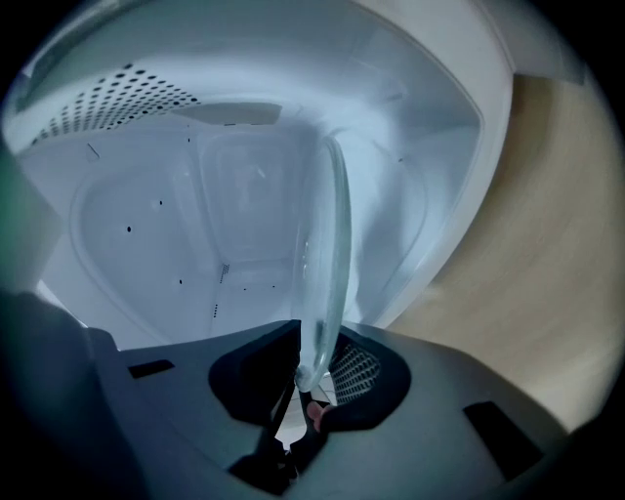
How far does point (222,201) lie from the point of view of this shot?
9.7 inches.
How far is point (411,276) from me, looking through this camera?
2.5 inches.
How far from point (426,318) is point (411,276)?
2.5 inches.
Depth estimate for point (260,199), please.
10.1 inches.
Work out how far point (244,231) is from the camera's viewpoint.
11.4 inches.
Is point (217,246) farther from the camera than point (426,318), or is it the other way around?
Point (217,246).
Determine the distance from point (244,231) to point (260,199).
3.1 inches.
